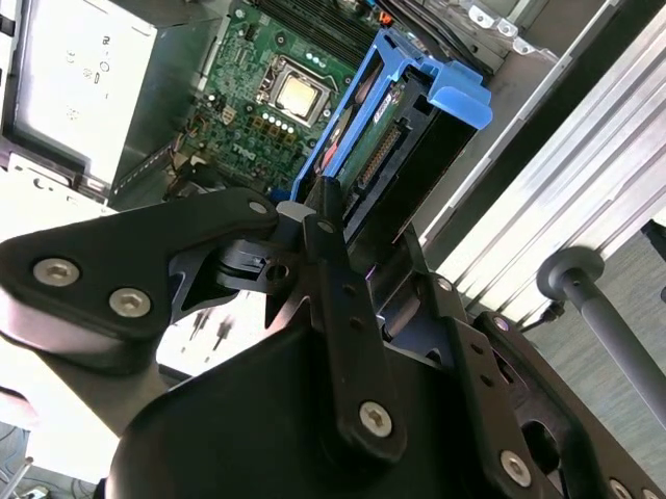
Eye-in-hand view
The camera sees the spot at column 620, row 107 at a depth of 42.3 centimeters.
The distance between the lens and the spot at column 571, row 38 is 25.7 centimeters.
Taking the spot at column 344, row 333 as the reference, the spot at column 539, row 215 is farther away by 41.2 centimeters.
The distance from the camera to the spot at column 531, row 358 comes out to 10.8 centimeters.
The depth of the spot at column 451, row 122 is 12.2 centimeters.
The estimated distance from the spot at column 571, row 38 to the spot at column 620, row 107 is 22.4 centimeters.
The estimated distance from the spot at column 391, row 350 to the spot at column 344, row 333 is 1.6 centimeters.
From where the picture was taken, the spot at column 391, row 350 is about 9.0 centimeters away.
